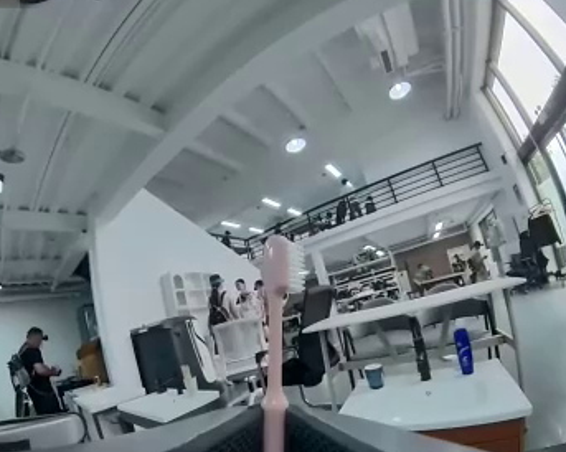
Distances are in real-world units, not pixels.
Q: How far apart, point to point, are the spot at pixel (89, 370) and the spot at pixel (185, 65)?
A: 3.61 metres
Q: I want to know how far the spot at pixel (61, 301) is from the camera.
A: 3.63 metres
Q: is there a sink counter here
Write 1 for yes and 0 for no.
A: 1
